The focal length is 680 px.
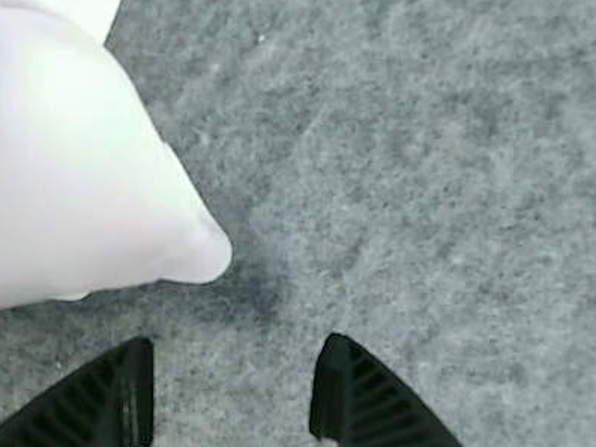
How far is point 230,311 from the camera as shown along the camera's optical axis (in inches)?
5.61

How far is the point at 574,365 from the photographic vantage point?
0.491 ft

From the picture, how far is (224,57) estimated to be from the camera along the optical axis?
13.4cm

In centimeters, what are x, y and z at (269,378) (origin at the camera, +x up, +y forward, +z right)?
(-3.3, 14.5, -0.6)

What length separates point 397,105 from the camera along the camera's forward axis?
5.47 inches

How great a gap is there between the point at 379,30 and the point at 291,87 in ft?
0.065

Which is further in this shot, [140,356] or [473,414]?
[473,414]

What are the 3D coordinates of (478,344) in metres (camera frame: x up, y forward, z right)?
(-0.025, 0.148, 0.037)

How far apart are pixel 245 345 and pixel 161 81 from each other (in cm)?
5.8

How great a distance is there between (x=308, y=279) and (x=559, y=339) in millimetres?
53

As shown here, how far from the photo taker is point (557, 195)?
0.472 feet

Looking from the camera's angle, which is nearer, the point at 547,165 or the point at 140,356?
the point at 140,356

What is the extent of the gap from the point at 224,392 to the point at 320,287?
1.20 inches

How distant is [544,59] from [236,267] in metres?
0.073

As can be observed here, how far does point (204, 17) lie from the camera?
0.436 ft

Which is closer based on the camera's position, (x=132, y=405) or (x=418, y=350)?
(x=132, y=405)

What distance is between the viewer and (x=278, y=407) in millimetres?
146

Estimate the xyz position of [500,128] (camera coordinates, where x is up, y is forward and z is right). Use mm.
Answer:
(19, 141, 40)

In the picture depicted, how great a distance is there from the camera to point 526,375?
0.149 m

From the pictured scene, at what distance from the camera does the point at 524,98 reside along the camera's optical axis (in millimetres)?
140

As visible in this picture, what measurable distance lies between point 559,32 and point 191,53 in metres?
0.071
